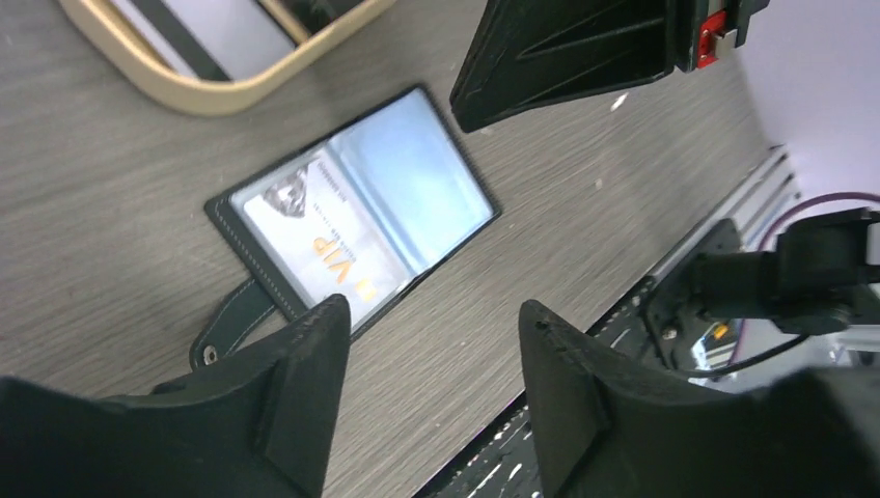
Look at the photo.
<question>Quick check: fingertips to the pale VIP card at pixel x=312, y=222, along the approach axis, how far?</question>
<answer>The pale VIP card at pixel x=312, y=222 lies ahead of the gripper tips, along the gripper axis, by 0.084 m.</answer>
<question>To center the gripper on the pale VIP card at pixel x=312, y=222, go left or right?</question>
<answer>Compared with the jaws, the pale VIP card at pixel x=312, y=222 is off to the left.</answer>
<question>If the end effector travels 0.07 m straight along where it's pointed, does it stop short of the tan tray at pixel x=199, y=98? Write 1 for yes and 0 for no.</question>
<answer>1</answer>
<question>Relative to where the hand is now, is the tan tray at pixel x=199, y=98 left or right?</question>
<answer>With the gripper as reference, the tan tray at pixel x=199, y=98 sits to the left.</answer>
